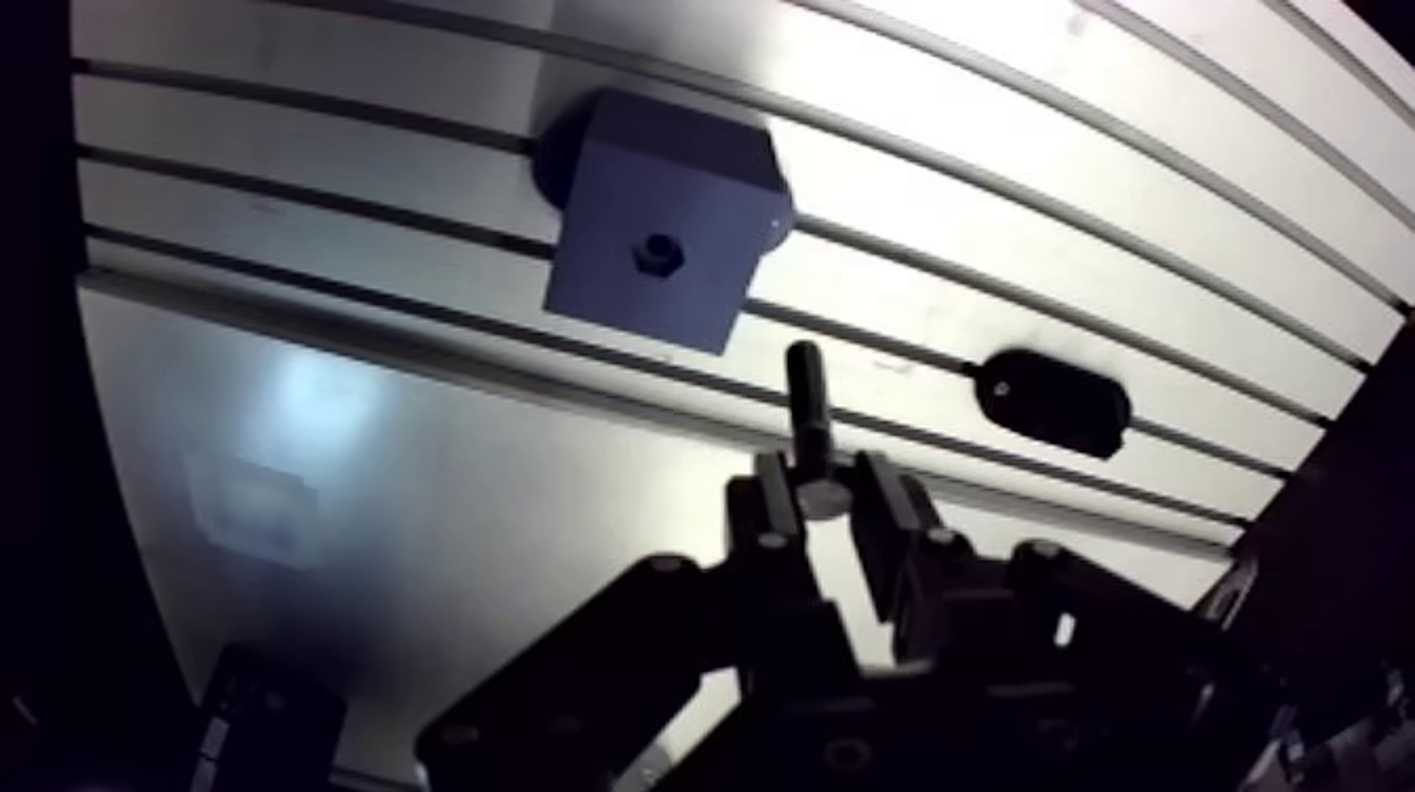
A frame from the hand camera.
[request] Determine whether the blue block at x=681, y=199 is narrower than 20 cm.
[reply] yes
